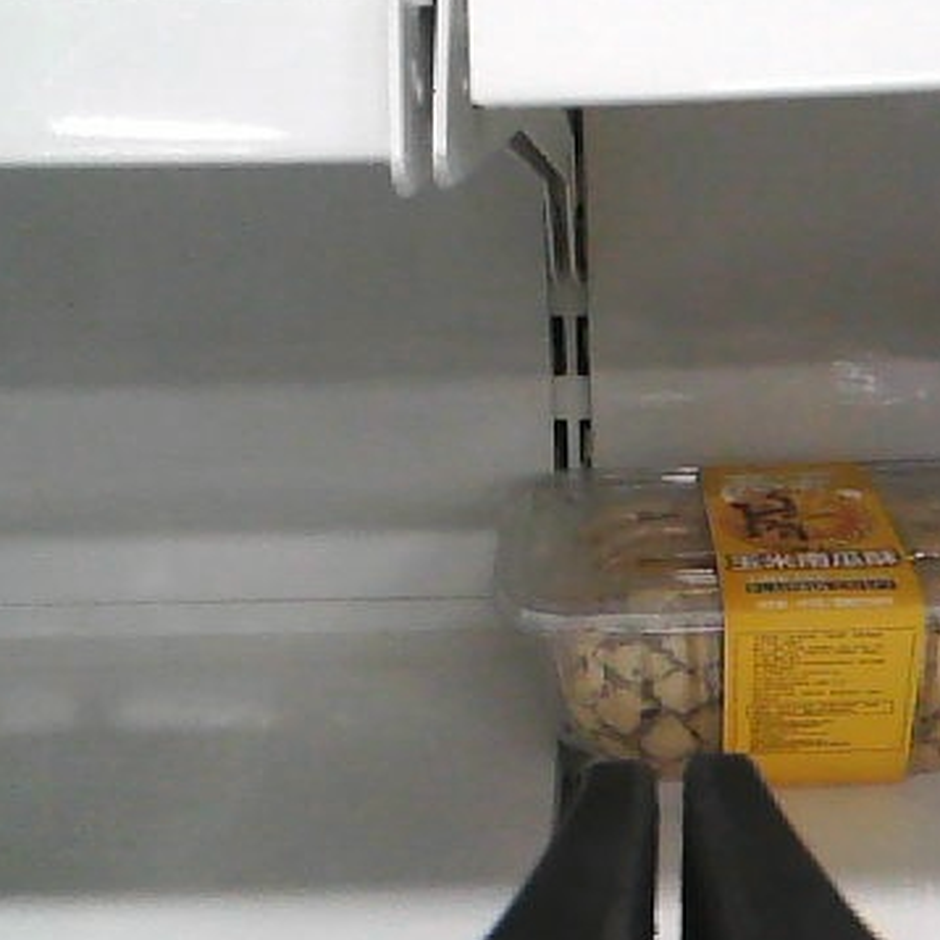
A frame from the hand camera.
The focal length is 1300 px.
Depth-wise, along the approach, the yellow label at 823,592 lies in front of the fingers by 32.9 centimetres.
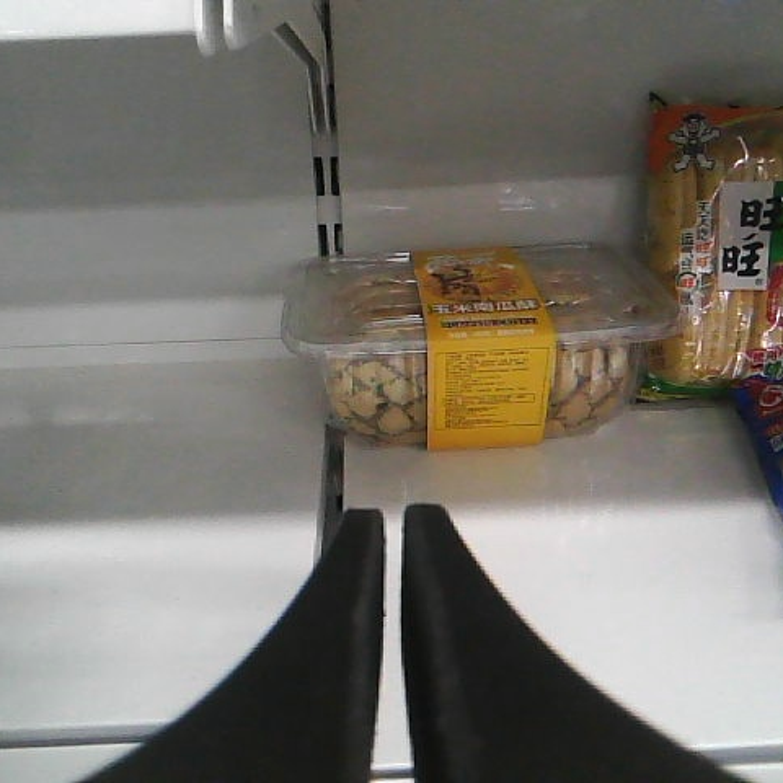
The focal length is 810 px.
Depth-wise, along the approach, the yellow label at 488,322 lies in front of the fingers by 34.3 centimetres.
